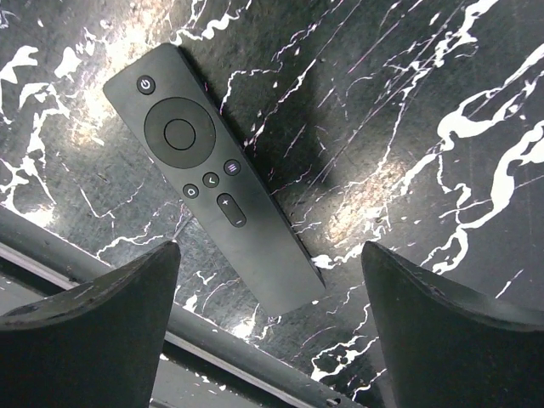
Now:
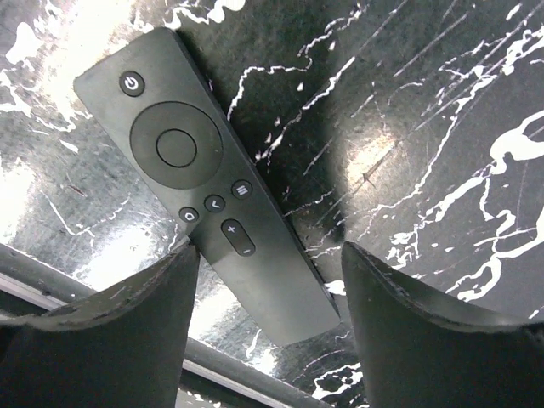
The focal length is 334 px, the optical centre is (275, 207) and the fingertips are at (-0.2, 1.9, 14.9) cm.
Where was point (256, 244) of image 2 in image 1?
[247, 216]
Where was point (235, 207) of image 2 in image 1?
[227, 183]
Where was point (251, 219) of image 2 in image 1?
[241, 193]
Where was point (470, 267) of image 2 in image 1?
[439, 238]
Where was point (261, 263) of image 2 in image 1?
[252, 234]
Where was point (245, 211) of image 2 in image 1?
[235, 186]
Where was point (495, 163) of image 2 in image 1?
[444, 141]
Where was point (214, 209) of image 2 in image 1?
[211, 185]
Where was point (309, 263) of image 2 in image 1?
[296, 237]
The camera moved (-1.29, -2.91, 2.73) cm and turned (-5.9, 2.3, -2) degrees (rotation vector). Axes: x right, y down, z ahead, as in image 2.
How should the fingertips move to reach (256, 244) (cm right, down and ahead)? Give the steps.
Match in image 1: (247, 216)
Lens distortion: small
Without the rotation = (247, 216) rotated by (5.9, -2.3, 2) degrees = (234, 180)
Parallax in y = 180 - 244 = -64 px
Pixels from centre = 180 - 207 = -27 px
Depth = (focal length · move down - pixels from centre · move ahead) / parallax = (334 · (-2.91) - (-27) · 2.73) / (-64) = (-971.94 - (-73.71)) / (-64) = -898.23 / (-64) = 14.0 cm
Right of the camera = (x - centre x) · depth / focal length = (256 - 275) · 14.0 / 334 = -0.8 cm
Down from the camera = (y - centre y) · depth / focal length = (244 - 207) · 14.0 / 334 = 1.6 cm
From the fingertips = (right, down, depth) - fingertips = (-0.8, 1.6, 14.0) - (-0.2, 1.9, 14.9) = (-0.6, -0.3, -0.9) cm
Would the fingertips close on that exact spot? yes
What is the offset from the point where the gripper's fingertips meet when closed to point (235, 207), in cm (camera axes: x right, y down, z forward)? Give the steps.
Match in image 1: (227, 183)
Lens distortion: small
Without the rotation = (227, 183) rotated by (5.9, -2.3, 2) degrees = (214, 146)
Parallax in y = 146 - 207 = -61 px
Pixels from centre = 146 - 207 = -61 px
Depth = (focal length · move down - pixels from centre · move ahead) / parallax = (334 · (-2.91) - (-61) · 2.73) / (-61) = (-971.94 - (-166.53)) / (-61) = -805.41 / (-61) = 13.2 cm
Right of the camera = (x - centre x) · depth / focal length = (235 - 275) · 13.2 / 334 = -1.6 cm
Down from the camera = (y - centre y) · depth / focal length = (207 - 207) · 13.2 / 334 = 0.0 cm
From the fingertips = (right, down, depth) - fingertips = (-1.6, 0.0, 13.2) - (-0.2, 1.9, 14.9) = (-1.4, -1.9, -1.7) cm
Would the fingertips close on that exact spot? no
